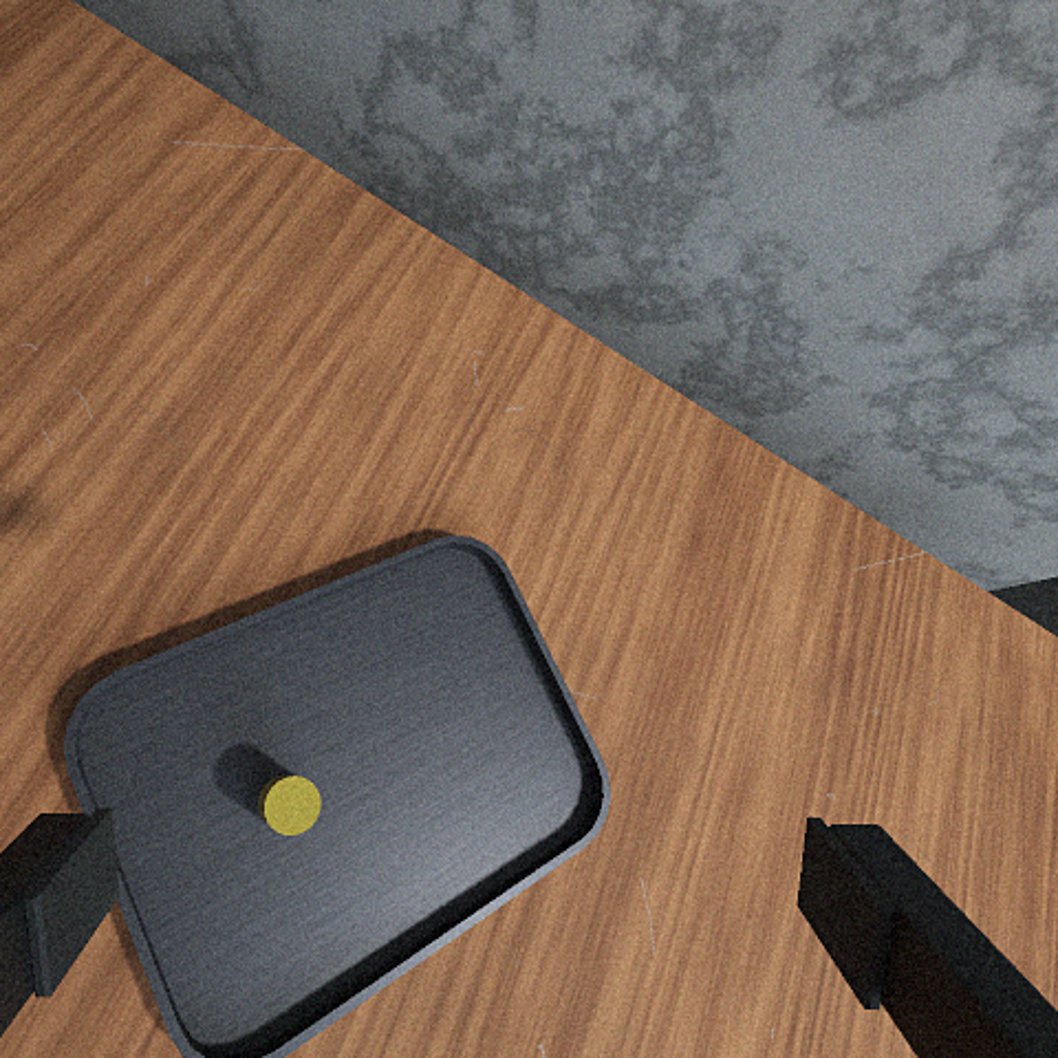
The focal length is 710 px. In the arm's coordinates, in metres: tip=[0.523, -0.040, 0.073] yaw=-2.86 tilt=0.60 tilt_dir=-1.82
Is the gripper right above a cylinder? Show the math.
Cylinder: pixel (289, 805)
Where the gripper would land if lowered straight down: (296, 796)
Error right in the picture ≈ -0.002 m
Error up in the picture ≈ -0.003 m
Picture right, in the arm's axes = (cos(yaw), sin(yaw)) = (cos(-2.86), sin(-2.86)) = (-0.961, -0.278)
Picture up, in the arm's axes = (-sin(yaw), cos(yaw)) = (0.278, -0.961)
Move = error right × picture right + error up × picture up = -0.002 × (-0.961, -0.278) + (-0.003) × (0.278, -0.961) = (0.001, 0.003) m
Target = tip + move = (0.523, -0.040) + (0.001, 0.003) = (0.524, -0.037) m
Length of the move = √(0.001² + 0.003²) = 0.003 m
Lined up (within 0.02 m)? 0.003 < 0.02, so yes
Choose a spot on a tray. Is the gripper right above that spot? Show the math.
Tray: pixel (395, 763)
Where the gripper would land if lowered straight down: (296, 796)
Error right in the picture ≈ 0.037 m
Error up in the picture ≈ 0.010 m
Picture right, in the arm's axes = (cos(yaw), sin(yaw)) = (cos(-2.86), sin(-2.86)) = (-0.961, -0.278)
Picture up, in the arm's axes = (-sin(yaw), cos(yaw)) = (0.278, -0.961)
Move = error right × picture right + error up × picture up = 0.037 × (-0.961, -0.278) + 0.010 × (0.278, -0.961) = (-0.033, -0.020) m
Target = tip + move = (0.523, -0.040) + (-0.033, -0.020) = (0.490, -0.060) m
Length of the move = √((-0.033)² + (-0.020)²) = 0.039 m
Lined up (within 0.02 m)? 0.039 ≥ 0.02, so no
